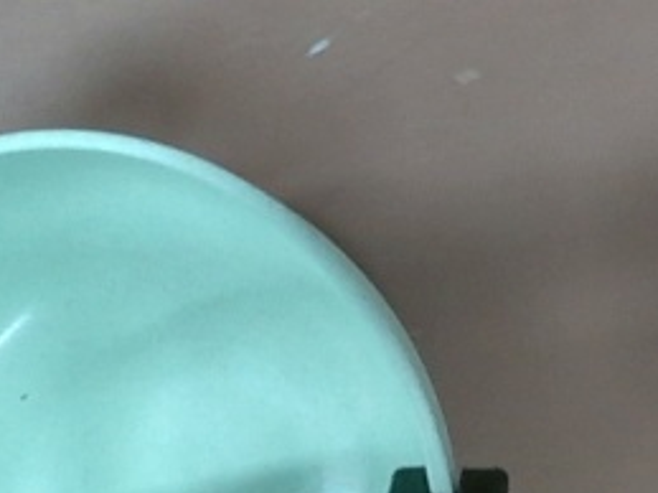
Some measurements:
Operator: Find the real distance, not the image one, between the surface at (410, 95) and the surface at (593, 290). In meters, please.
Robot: 0.095 m
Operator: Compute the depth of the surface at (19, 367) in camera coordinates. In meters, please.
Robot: 0.211 m
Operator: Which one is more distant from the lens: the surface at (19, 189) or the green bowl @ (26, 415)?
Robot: the green bowl @ (26, 415)
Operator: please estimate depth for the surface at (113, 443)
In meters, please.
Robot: 0.219 m
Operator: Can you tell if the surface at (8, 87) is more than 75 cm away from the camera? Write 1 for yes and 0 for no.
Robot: 0
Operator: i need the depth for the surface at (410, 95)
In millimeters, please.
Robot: 351 mm
